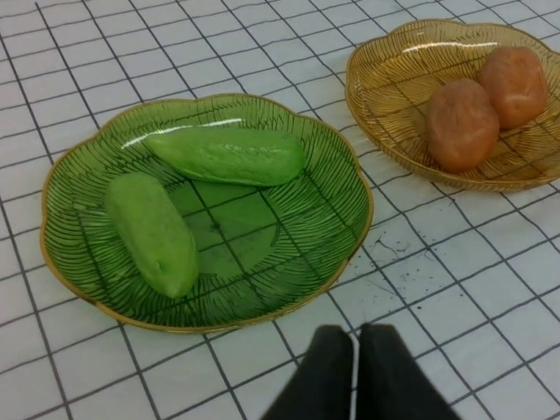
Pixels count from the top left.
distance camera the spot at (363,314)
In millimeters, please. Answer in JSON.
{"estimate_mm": 486}

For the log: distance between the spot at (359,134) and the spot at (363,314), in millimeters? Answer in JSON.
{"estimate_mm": 206}

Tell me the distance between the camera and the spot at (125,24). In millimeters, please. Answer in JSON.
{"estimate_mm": 743}

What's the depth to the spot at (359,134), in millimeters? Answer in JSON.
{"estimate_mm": 626}

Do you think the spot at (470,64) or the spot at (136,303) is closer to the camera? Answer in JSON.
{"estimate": "spot at (136,303)"}

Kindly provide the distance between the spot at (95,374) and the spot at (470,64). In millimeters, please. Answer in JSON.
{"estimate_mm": 485}

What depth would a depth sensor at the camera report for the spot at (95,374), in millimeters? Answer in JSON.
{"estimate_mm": 454}

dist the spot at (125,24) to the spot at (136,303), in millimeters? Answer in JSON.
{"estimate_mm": 377}

